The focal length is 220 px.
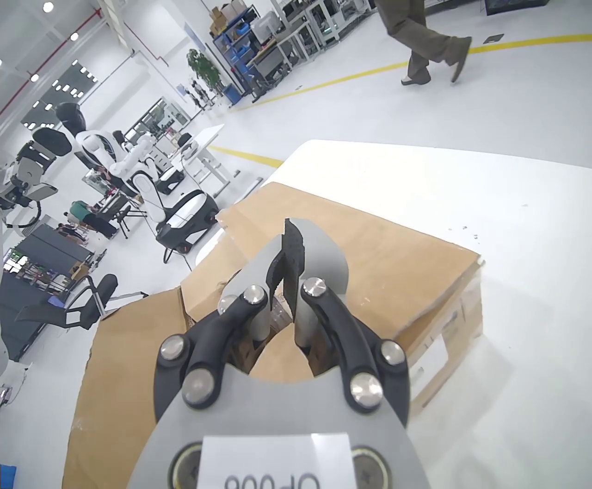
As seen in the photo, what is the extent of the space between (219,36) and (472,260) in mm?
6368

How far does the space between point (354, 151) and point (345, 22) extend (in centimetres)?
496.4

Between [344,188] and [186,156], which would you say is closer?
[344,188]

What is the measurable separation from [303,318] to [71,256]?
5652 millimetres

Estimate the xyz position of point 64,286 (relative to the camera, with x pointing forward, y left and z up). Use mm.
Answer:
(3884, 4120, -897)

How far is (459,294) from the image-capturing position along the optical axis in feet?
0.44

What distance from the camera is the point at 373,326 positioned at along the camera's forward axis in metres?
0.15

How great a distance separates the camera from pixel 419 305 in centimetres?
13.7

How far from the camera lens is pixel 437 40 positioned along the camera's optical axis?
1.32 metres

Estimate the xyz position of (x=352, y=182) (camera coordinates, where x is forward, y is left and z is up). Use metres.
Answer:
(0.508, -0.148, 0.128)

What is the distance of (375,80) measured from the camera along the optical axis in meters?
2.14

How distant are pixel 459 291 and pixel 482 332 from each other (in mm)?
156

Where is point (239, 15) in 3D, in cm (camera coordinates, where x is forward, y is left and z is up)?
(441.9, 101.6, 475.6)

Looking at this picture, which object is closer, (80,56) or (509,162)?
(509,162)

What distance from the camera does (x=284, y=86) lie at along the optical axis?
4.15 m

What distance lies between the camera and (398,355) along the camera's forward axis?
67 millimetres

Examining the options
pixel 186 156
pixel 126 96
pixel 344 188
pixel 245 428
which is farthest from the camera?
pixel 126 96

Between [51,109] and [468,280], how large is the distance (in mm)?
7895

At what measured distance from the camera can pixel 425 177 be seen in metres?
0.39

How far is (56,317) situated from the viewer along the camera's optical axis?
1500 mm

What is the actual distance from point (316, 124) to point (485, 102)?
1516 mm

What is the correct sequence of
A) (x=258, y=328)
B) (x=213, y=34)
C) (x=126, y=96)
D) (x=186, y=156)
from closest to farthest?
(x=258, y=328), (x=186, y=156), (x=213, y=34), (x=126, y=96)

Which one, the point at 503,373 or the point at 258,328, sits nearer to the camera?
the point at 258,328
